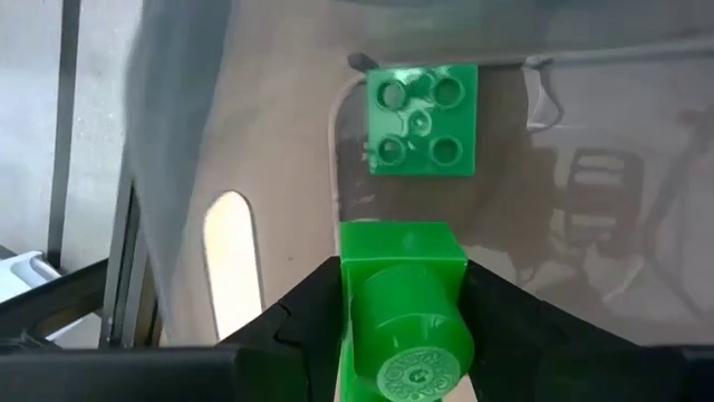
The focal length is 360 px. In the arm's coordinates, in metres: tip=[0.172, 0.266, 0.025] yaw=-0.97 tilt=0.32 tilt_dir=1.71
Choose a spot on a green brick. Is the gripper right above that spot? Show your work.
Green brick: pixel (422, 98)
Spot straight below the gripper: (393, 267)
Offset right in the picture ≈ 0.007 m
Offset up in the picture ≈ 0.050 m
Picture right, in the arm's axes = (cos(yaw), sin(yaw)) = (cos(-0.97), sin(-0.97)) = (0.565, -0.825)
Picture up, in the arm's axes = (-sin(yaw), cos(yaw)) = (0.825, 0.565)
Move = offset right × picture right + offset up × picture up = 0.007 × (0.565, -0.825) + 0.050 × (0.825, 0.565) = (0.045, 0.022) m
Goal = tip + move = (0.172, 0.266) + (0.045, 0.022) = (0.217, 0.288) m
Distance to move = √(0.045² + 0.022²) = 0.050 m
Lined up (within 0.02 m)? 0.050 ≥ 0.02, so no
